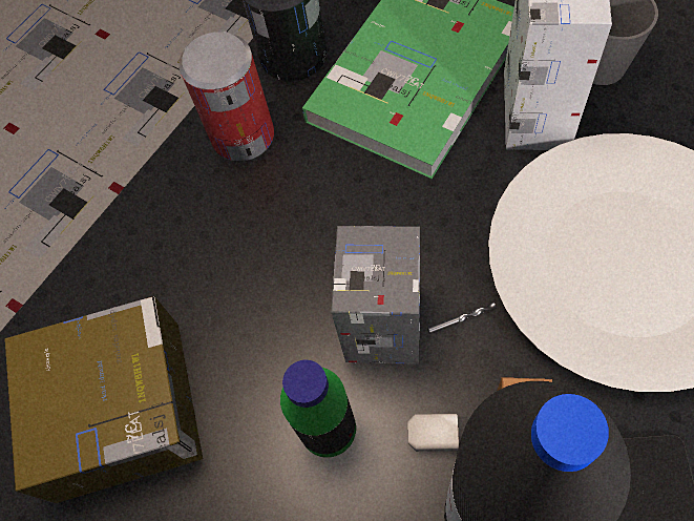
Operator: Straight-line distance, the can @ [228, 95] to the spot at [622, 75]?
a. 40 cm
b. 66 cm
Robot: a
Operator: How far off is the spot at [622, 75] from whoever took this picture?
a. 75 cm
b. 153 cm
Robot: a
Operator: distance the spot at [502, 272] and the plug @ [436, 432]
a. 32 cm
b. 16 cm
Robot: b
Operator: Depth ordering question: the spot at [249, 1] in front of the plug @ [436, 432] relative to the camera?
a. No
b. Yes
Robot: a
Operator: What's the camera depth reading for the can @ [228, 95]?
a. 350 cm
b. 200 cm
c. 115 cm
d. 66 cm
Robot: d
Operator: depth of the spot at [191, 339]
a. 249 cm
b. 130 cm
c. 67 cm
Robot: c
Operator: Please report the distance between the lens and the spot at [321, 397].
a. 50 cm
b. 25 cm
Robot: a
